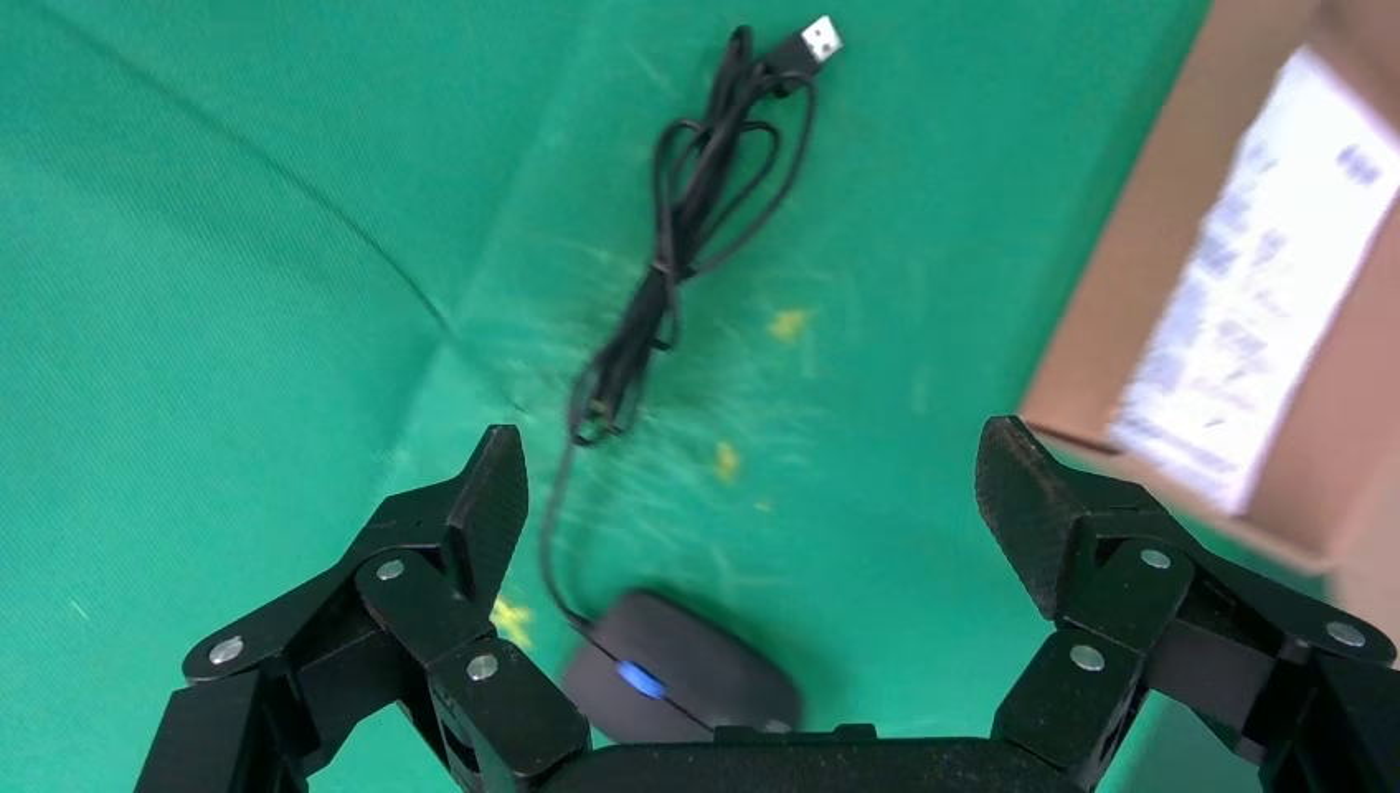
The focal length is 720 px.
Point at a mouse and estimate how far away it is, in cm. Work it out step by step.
Pixel: (679, 669)
Opposite edges: (568, 665), (773, 665)
Apparent size = 773 − 568 = 205 px
Actual size ≈ 8.8 cm
Distance from the camera = focal length × actual size / apparent size = 720 × 8.8 / 205 = 30.9 cm
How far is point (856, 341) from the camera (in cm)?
29.5
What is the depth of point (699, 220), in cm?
25.5
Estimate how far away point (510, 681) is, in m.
0.08
